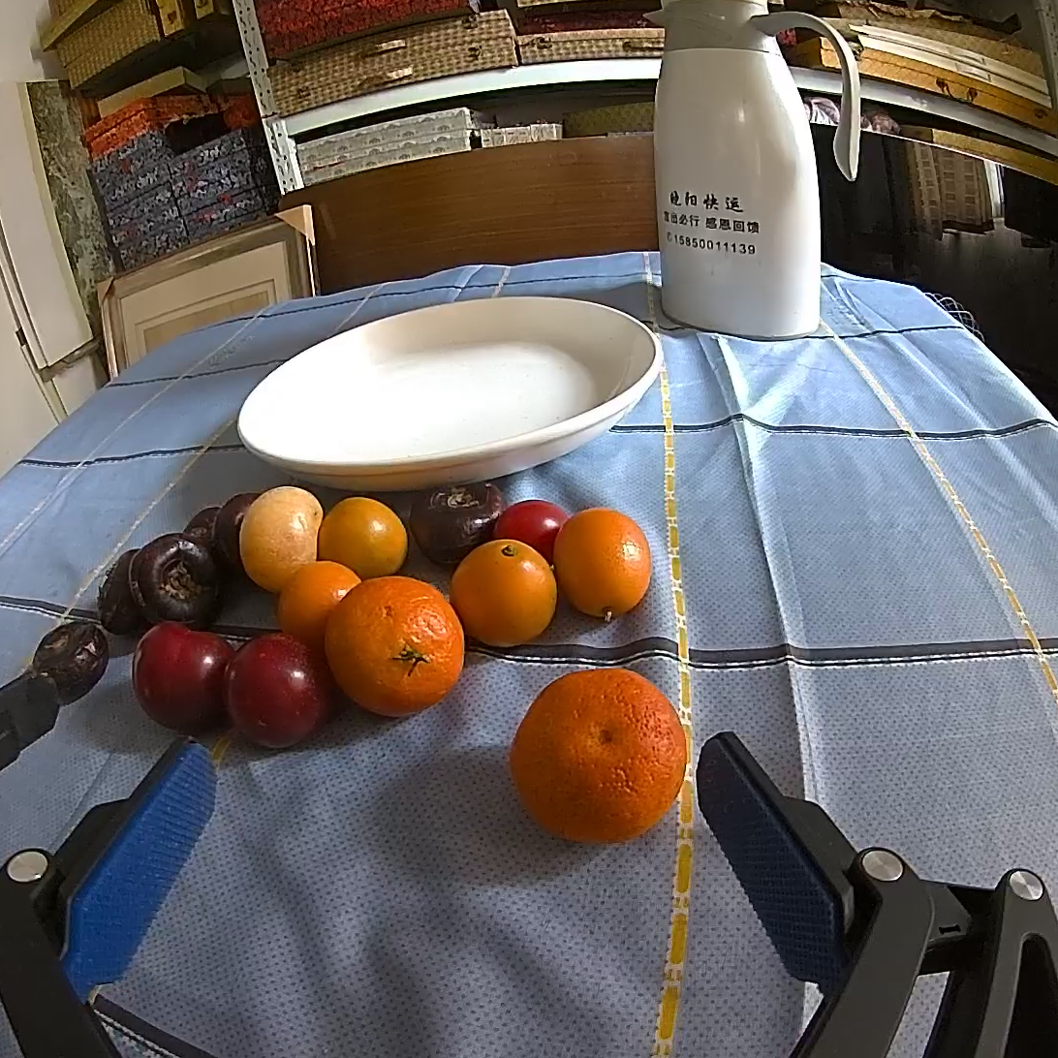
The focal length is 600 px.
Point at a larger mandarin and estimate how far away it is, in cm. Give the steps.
Location: (394, 646)
Edge pixels: (362, 581), (426, 709)
Apparent size = √((426 - 362)² + (709 - 581)²) = 143 px
Real size ≈ 4.5 cm
Distance from the camera = focal length · real size / apparent size = 600 · 4.5 / 143 = 18.9 cm
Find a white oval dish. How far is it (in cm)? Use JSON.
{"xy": [446, 392], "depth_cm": 37.6}
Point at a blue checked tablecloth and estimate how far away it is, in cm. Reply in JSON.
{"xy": [891, 533], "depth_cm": 21.5}
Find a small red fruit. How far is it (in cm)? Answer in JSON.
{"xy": [530, 525], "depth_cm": 23.1}
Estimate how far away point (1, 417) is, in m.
1.096
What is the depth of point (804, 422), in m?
0.295
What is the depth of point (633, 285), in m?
0.517
